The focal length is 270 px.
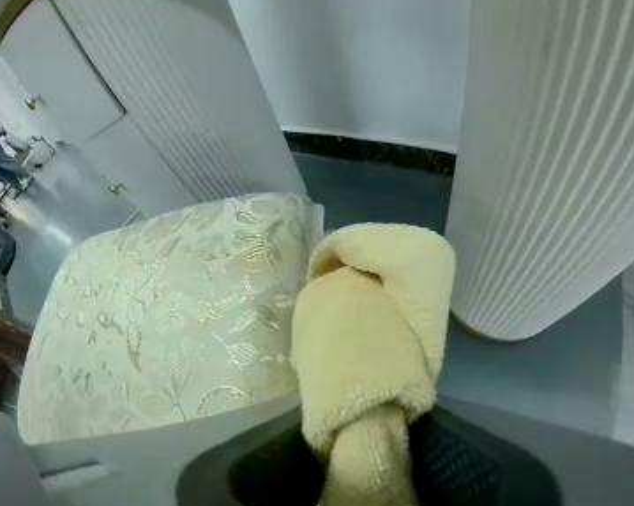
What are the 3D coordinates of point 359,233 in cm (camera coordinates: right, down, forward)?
(1.6, -0.8, 10.2)

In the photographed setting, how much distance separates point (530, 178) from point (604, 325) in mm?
547

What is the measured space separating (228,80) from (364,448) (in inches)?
21.77

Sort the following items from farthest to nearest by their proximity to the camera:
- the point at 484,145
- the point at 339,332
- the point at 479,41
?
the point at 484,145, the point at 479,41, the point at 339,332

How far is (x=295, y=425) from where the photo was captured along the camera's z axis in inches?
3.08

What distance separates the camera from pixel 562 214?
169 mm

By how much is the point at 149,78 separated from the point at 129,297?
342 mm

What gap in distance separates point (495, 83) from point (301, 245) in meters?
0.210

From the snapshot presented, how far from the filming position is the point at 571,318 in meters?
0.412

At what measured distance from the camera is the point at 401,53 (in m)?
0.512

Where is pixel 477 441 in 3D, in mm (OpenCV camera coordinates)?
(42, 52, 54)

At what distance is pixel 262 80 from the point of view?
78.5 cm

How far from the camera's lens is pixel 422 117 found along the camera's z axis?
621 millimetres

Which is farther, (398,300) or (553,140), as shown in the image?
(553,140)

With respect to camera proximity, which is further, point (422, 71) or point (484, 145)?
point (422, 71)

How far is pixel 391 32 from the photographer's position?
0.483 m

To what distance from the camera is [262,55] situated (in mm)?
701

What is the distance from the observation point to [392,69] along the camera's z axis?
55.7cm

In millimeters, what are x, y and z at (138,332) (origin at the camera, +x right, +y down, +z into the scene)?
(-129, 55, 174)

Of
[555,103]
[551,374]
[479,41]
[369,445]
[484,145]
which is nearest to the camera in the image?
[369,445]

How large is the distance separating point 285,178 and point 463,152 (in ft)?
1.532

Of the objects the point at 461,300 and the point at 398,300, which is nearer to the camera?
the point at 398,300

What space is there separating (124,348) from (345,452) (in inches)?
7.01
